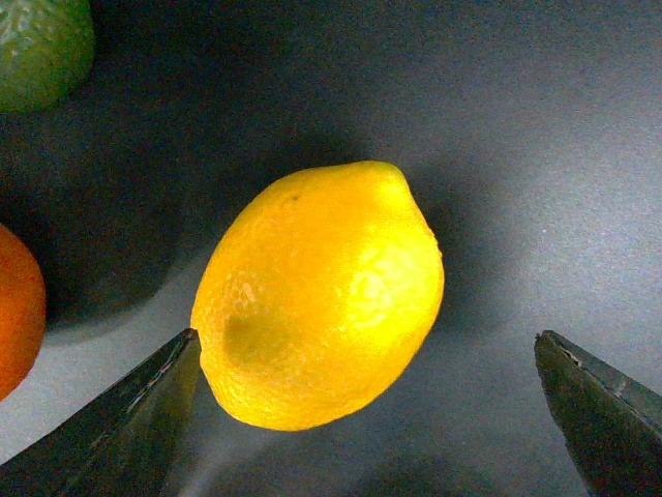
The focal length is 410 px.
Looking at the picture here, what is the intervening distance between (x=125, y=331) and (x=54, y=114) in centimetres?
8.9

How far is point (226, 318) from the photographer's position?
104 millimetres

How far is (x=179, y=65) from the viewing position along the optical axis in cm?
14.3

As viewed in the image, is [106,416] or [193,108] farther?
[193,108]

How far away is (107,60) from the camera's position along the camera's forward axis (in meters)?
0.147

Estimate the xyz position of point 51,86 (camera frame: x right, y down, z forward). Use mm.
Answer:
(-84, -50, 122)

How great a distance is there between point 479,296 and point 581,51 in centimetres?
8.3

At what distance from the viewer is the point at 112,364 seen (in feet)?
0.581

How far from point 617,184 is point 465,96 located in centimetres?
5.6

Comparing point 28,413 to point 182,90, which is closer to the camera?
point 182,90

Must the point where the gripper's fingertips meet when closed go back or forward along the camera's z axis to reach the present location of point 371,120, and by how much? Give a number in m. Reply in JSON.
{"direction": "forward", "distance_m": 0.036}

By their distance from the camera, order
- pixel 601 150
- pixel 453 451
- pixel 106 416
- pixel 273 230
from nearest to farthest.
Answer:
pixel 106 416 < pixel 273 230 < pixel 601 150 < pixel 453 451

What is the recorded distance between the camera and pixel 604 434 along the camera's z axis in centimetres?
7.9

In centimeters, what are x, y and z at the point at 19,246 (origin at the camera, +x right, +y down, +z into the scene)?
(-11.6, -0.2, 15.2)

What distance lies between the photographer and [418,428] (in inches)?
6.40

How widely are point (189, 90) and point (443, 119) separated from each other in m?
0.088

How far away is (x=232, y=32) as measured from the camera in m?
0.138

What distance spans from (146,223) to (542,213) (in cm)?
14.3

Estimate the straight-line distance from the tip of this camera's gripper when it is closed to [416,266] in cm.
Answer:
2.3

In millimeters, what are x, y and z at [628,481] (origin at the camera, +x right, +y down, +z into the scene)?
(54, 41, 74)

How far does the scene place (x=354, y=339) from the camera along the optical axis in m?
0.094

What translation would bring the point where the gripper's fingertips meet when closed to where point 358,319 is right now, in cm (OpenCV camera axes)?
(-0.2, -0.8, -0.7)

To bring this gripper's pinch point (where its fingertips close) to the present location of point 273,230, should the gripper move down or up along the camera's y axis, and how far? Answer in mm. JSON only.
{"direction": "up", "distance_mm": 28}

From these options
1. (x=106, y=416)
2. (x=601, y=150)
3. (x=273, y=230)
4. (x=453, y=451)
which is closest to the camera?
(x=106, y=416)

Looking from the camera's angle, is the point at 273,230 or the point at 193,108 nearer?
the point at 273,230

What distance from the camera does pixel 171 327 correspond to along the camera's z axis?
0.168m

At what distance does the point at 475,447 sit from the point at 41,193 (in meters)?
0.200
